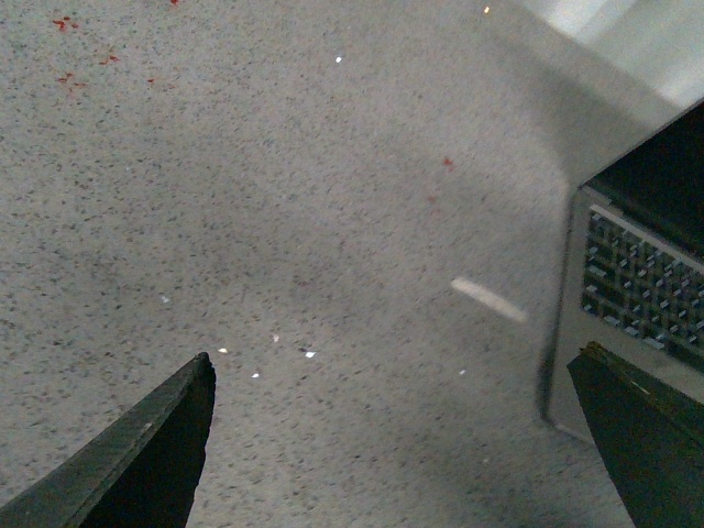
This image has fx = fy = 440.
Input: From this vantage point, how far off is pixel (595, 127)?
A: 45.0 cm
B: 97.9 cm
Output: A
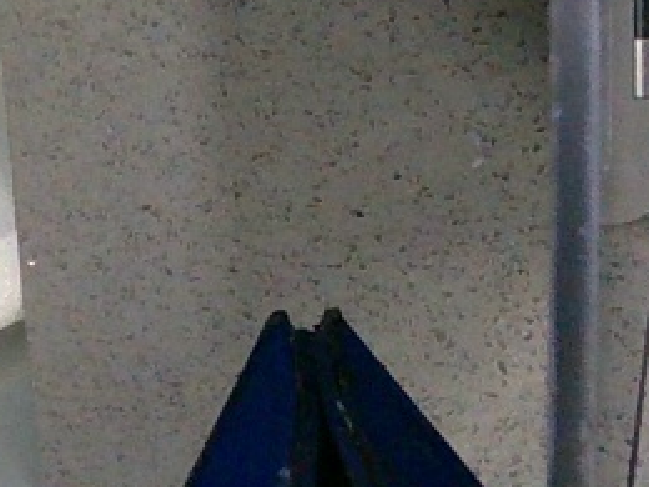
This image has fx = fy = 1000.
Input: From this vantage point, how far off is pixel (343, 43)?
A: 60.8 cm
B: 30.2 cm
Output: B
